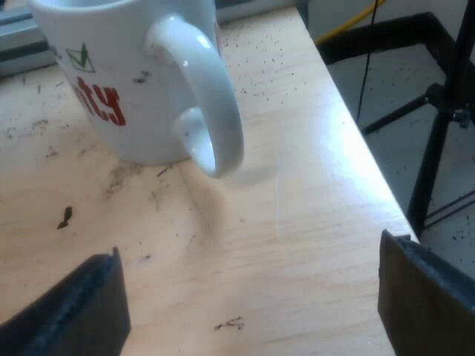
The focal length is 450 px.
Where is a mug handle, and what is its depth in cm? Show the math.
Position in the image: (215, 150)
Edge pixels: (173, 15), (221, 173)
Size in the image = sqrt((221 - 173)^2 + (173 - 15)^2) = 165 px
Physical size ≈ 7.0 cm
Distance = focal length * physical size / size in the image = 450 * 7.0 / 165 = 19.1 cm
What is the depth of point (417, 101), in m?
0.76
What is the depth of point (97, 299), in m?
0.09
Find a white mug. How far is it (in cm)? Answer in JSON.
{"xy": [141, 62], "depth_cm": 19.6}
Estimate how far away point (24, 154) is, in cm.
27.1
